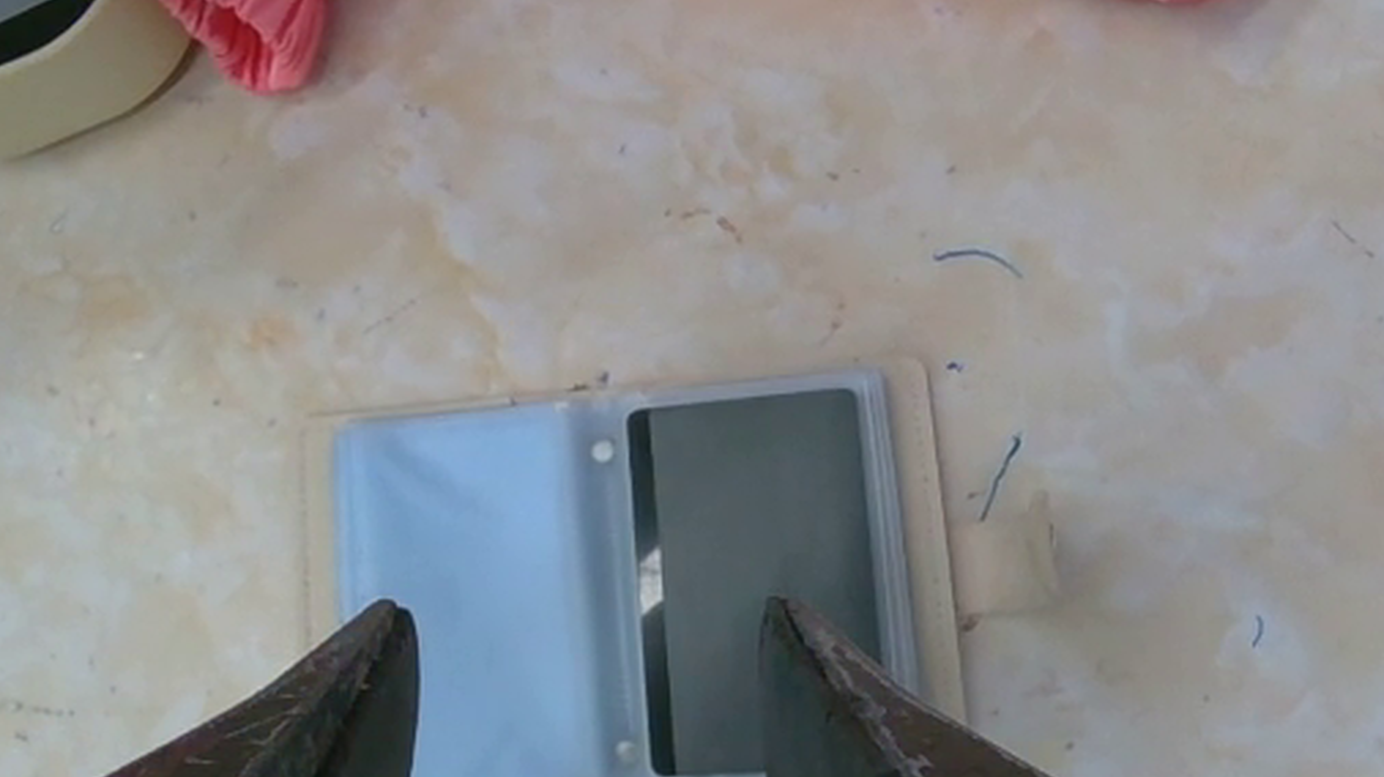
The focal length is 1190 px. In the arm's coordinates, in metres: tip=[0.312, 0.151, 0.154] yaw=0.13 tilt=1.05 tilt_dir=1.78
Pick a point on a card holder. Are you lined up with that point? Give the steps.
Card holder: pixel (485, 567)
Going straight down, the gripper lands at: (666, 648)
Error right in the picture ≈ -0.044 m
Error up in the picture ≈ 0.019 m
Picture right, in the arm's axes = (cos(yaw), sin(yaw)) = (cos(0.13), sin(0.13)) = (0.992, 0.130)
Picture up, in the arm's axes = (-sin(yaw), cos(yaw)) = (-0.130, 0.992)
Move = error right × picture right + error up × picture up = -0.044 × (0.992, 0.130) + 0.019 × (-0.130, 0.992) = (-0.046, 0.013) m
Target = tip + move = (0.312, 0.151) + (-0.046, 0.013) = (0.266, 0.164) m
Distance to move = √((-0.046)² + 0.013²) = 0.048 m
Lined up (within 0.02 m)? 0.048 ≥ 0.02, so no
